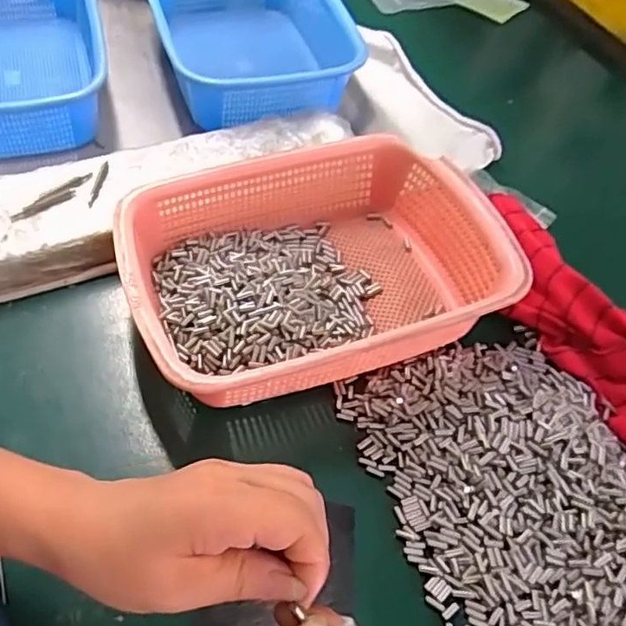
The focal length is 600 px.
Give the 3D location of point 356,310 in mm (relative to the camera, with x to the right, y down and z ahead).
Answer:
(34, 1, 529)

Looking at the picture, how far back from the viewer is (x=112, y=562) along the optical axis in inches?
9.17

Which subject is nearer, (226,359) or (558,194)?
(226,359)

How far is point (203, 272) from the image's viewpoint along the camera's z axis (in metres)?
0.514

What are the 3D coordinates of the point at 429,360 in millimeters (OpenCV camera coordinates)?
(91, 42, 503)

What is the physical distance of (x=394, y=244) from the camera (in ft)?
1.912

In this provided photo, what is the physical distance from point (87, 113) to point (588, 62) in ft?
2.183

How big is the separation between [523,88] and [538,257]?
1.338ft

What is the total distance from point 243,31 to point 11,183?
0.427m

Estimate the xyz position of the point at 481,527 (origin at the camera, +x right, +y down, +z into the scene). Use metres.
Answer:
(0.115, 0.152, 0.422)

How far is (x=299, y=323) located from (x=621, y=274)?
0.441m

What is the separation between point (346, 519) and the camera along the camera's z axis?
41.6cm

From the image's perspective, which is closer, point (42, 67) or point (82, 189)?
point (82, 189)

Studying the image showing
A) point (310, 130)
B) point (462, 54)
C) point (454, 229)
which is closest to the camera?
point (454, 229)

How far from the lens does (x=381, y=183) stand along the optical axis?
59.5 cm

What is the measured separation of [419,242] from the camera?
579mm

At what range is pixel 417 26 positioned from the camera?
0.903 metres

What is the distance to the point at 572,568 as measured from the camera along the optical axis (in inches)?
15.98

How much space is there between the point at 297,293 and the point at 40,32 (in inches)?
19.94

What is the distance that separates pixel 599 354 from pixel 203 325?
316mm

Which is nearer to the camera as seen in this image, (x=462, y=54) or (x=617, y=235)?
(x=617, y=235)

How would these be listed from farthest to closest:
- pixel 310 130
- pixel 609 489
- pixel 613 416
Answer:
pixel 310 130 → pixel 613 416 → pixel 609 489

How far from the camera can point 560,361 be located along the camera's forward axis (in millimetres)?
516
